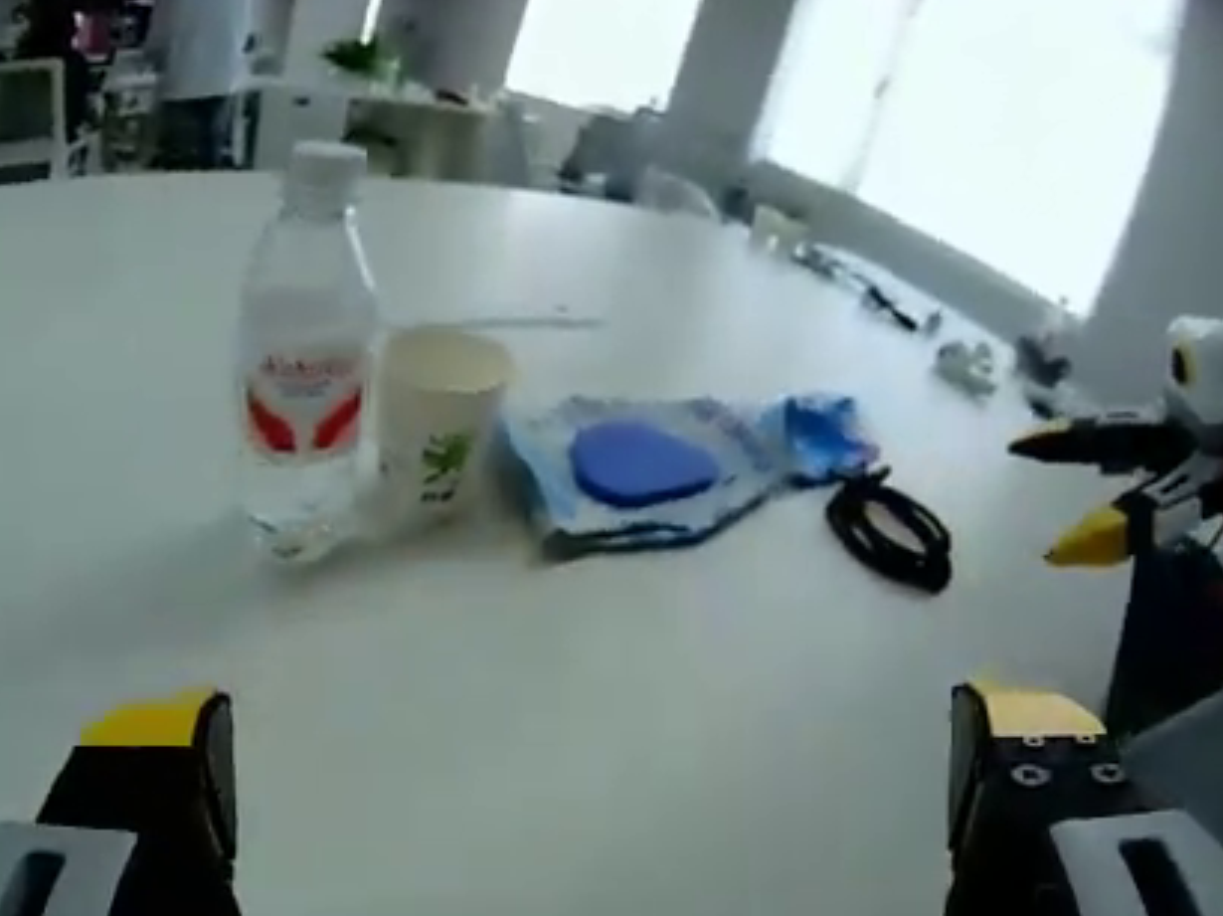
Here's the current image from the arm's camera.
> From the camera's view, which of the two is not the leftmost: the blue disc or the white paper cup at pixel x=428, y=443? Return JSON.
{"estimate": "the blue disc"}
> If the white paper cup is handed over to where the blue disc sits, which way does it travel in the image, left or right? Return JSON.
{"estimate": "right"}
